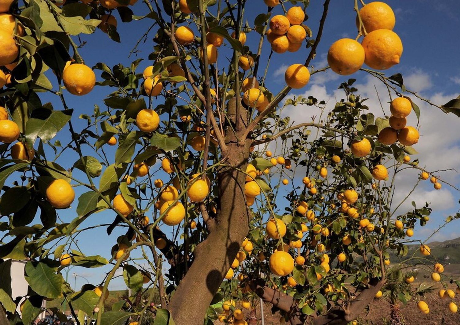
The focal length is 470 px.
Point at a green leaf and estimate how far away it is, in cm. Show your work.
Position in the image: (46, 124)
Endpoints: (25, 134), (72, 110)
Size in pixels = √((72 − 25)² + (134 − 110)²) = 53 px
Real size ≈ 9.7 cm
Distance from the camera = focal length × real size ÷ size in pixels = 470 × 9.7 ÷ 53 = 86.0 cm
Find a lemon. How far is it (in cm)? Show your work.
Position in the image: (60, 194)
Endpoints: (52, 181), (68, 206)
Size in pixels = √((68 − 52)² + (206 − 181)²) = 30 px
Real size ≈ 5.8 cm
Distance from the camera = focal length × real size ÷ size in pixels = 470 × 5.8 ÷ 30 = 90.9 cm
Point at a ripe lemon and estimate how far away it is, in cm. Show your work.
Position in the image: (382, 49)
Endpoints: (375, 68), (388, 30)
Size in pixels = √((388 − 375)² + (68 − 30)²) = 40 px
Real size ≈ 7.3 cm
Distance from the camera = focal length × real size ÷ size in pixels = 470 × 7.3 ÷ 40 = 85.8 cm
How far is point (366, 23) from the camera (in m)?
0.892
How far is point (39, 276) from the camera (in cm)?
94.8
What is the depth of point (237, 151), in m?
1.203
